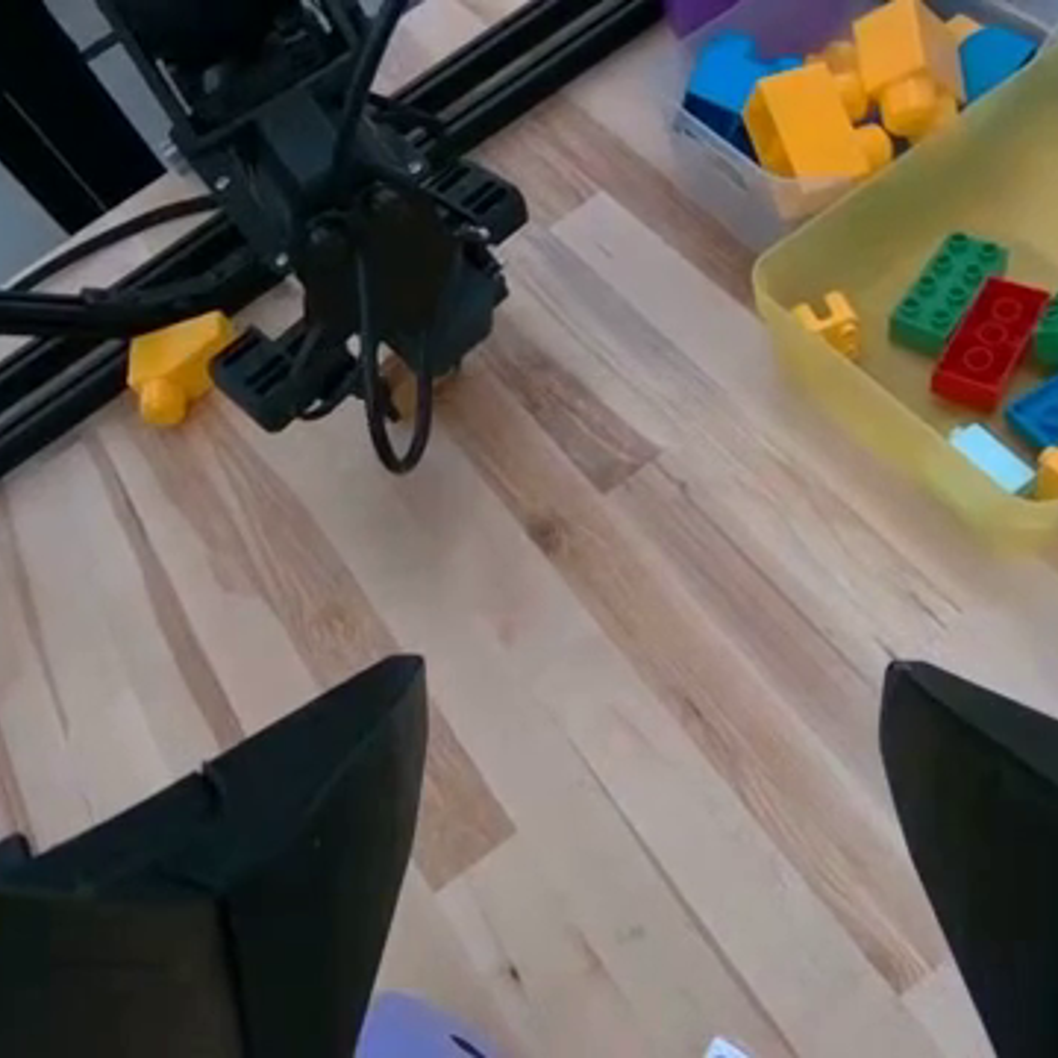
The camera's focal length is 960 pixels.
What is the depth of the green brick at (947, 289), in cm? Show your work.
True size: about 7.1 cm
Endpoints: (904, 346), (985, 241)
Size in pixels = sqrt((985 - 904)^2 + (346 - 241)^2) = 133 px
Depth = focal length * true size / size in pixels = 960 * 7.1 / 133 = 51.2 cm
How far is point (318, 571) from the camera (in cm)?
52.6
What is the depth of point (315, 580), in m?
0.524
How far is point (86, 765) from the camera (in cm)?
50.3
